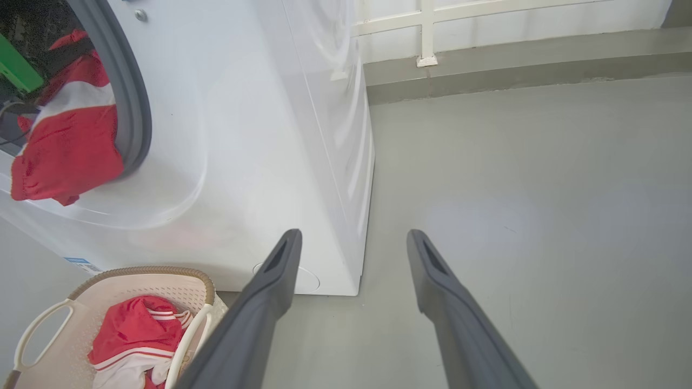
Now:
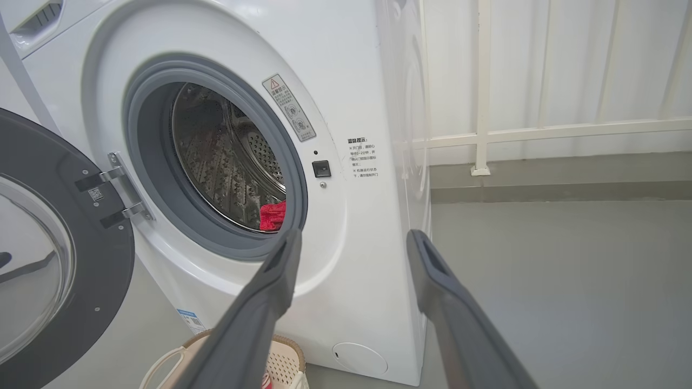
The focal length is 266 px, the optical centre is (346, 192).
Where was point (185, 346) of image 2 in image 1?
[72, 296]
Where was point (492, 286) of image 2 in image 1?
[437, 181]
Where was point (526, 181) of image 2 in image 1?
[476, 68]
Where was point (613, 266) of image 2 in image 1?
[561, 148]
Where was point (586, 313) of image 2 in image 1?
[533, 197]
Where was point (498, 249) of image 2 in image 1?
[444, 143]
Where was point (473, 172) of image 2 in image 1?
[419, 62]
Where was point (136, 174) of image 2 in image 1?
out of view
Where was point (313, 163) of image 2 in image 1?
out of view
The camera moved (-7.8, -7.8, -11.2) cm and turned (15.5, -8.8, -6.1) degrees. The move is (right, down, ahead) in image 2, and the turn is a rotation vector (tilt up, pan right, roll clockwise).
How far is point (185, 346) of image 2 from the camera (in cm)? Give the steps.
Match in image 1: (72, 296)
Lens distortion: too large to triangulate
Estimated depth ≈ 53.5 cm
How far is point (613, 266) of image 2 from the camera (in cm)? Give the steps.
Match in image 1: (561, 148)
Lens distortion: too large to triangulate
Estimated depth ≈ 64.0 cm
